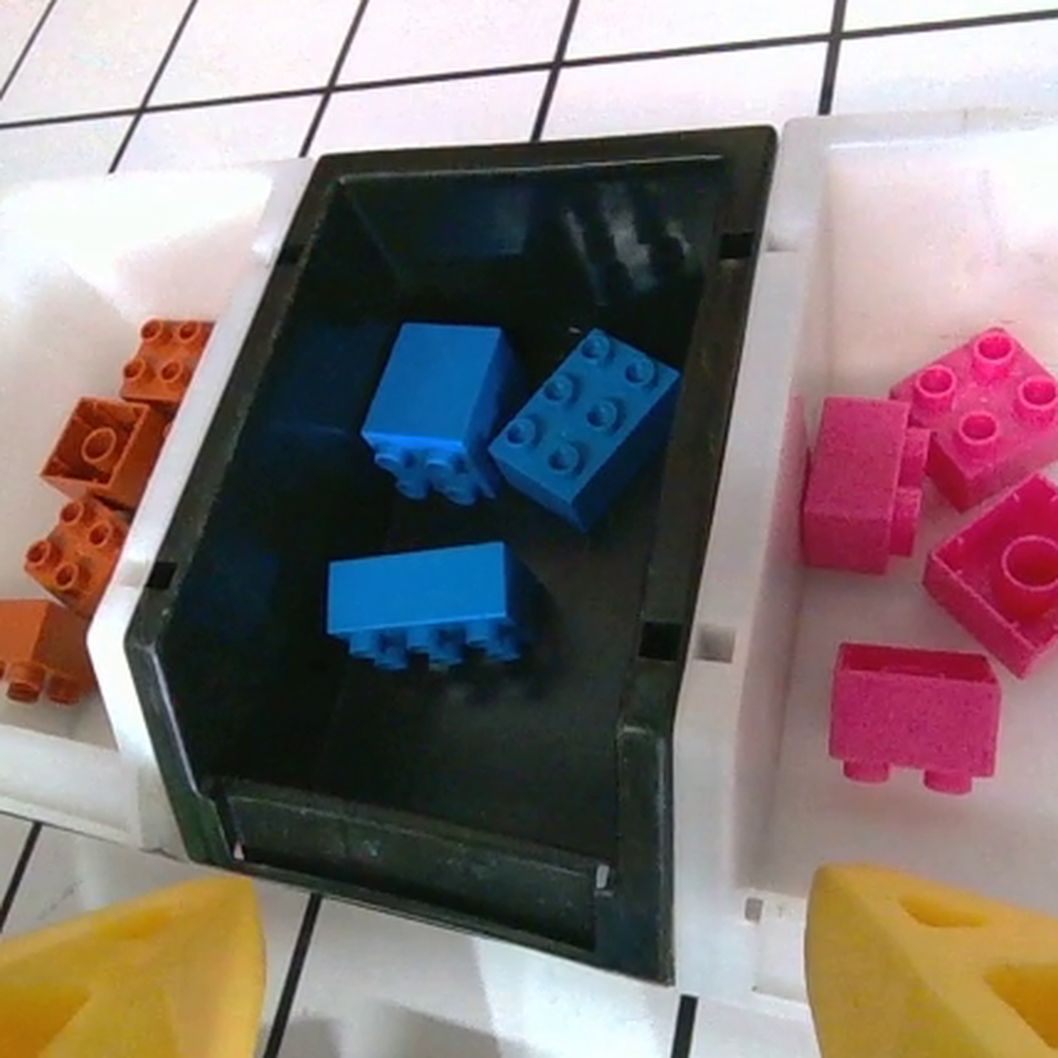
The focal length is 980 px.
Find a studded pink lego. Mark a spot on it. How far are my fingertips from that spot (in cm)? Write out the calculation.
Where the fingertips would meet: pixel (528, 924), depth ≈ 9.3 cm
Studded pink lego: pixel (997, 418), depth ≈ 23.1 cm
Forward = object depth - fingertip depth = 23.1 - 9.3 = 13.8 cm
Right of the fingertips ≈ 11.5 cm
Down from the fingertips ≈ -7.0 cm
Straight-line distance = √(forward² + right² + down²) = √(13.8² + 11.5² + (-7.0)²) = 19.3 cm
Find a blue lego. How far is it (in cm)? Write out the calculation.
Position in the image: (598, 418)
Edges: (530, 497), (651, 361)
Apparent size = √((651 - 530)² + (497 - 361)²) = 182 px
Actual size ≈ 4.9 cm
Distance from the camera = focal length × actual size / apparent size = 980 × 4.9 / 182 = 26.4 cm
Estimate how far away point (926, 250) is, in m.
0.223
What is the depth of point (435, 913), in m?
0.212
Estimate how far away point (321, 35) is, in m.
0.417
